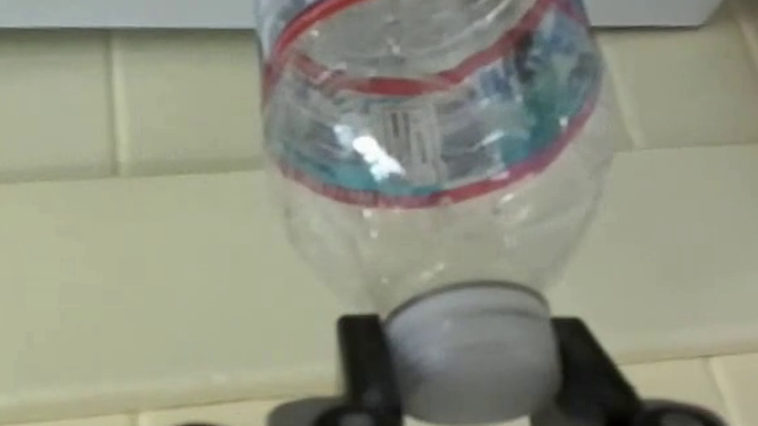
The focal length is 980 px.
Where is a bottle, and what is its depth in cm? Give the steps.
Position in the image: (435, 120)
Opposite edges: (263, 117), (603, 95)
Span in the image = √((603 - 263)² + (117 - 95)²) = 341 px
Real span ≈ 6.1 cm
Depth = focal length × real span / span in the image = 980 × 6.1 / 341 = 17.5 cm
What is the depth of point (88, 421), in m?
0.378
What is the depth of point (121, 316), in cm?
38.8
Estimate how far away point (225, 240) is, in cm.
40.9
